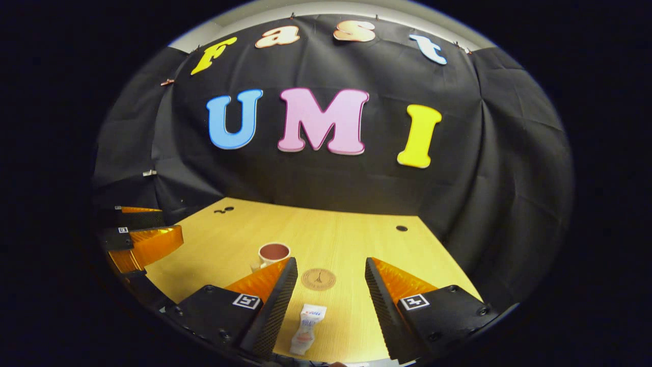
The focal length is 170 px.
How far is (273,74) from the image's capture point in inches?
20.88

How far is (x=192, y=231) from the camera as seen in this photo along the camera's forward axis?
48.8 centimetres

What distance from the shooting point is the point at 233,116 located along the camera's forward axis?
618mm

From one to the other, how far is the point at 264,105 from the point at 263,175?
37.3 centimetres

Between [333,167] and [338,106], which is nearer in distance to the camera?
[338,106]

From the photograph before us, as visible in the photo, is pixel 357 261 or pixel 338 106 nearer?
pixel 357 261

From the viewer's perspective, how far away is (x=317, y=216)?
741 millimetres

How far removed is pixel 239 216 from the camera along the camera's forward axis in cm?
68.5

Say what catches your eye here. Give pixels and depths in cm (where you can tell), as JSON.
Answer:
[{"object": "toothpaste", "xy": [307, 329]}, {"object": "round coaster", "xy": [318, 279], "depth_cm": 35.0}]

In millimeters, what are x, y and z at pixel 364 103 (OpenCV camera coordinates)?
(150, -383, 567)

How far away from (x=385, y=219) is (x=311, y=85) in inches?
28.98

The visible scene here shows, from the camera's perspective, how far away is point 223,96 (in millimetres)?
556

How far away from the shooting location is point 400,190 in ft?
2.318

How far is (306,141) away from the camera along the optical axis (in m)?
0.657

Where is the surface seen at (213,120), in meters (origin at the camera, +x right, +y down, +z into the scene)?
(-0.559, -0.377, 0.595)

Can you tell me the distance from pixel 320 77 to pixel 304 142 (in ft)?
1.093

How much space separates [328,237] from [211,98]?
91.7 centimetres
